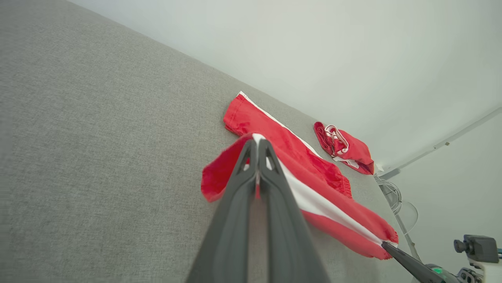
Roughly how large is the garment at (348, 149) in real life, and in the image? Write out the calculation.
Physical size ≈ 19.3 cm
Edges: (315, 132), (373, 163)
Size in the image = √((373 - 315)² + (163 - 132)²) = 66 px
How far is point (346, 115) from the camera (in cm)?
87.3
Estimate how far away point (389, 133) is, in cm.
102.6
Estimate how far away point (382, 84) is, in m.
0.767
